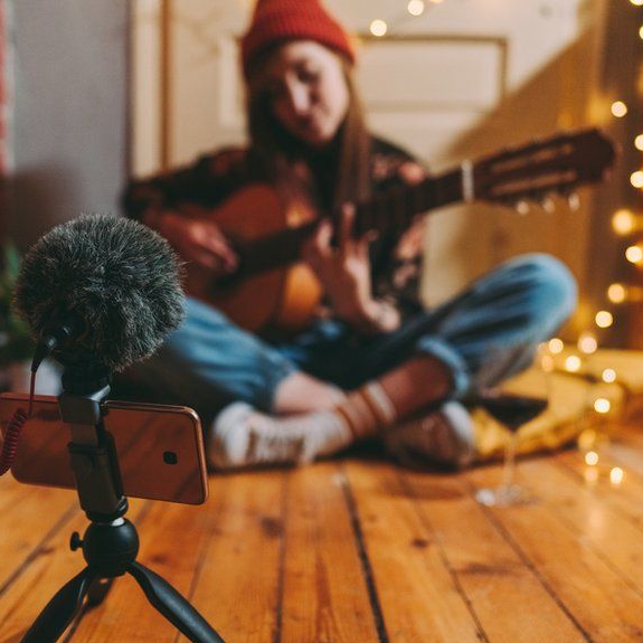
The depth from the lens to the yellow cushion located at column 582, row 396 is five feet.
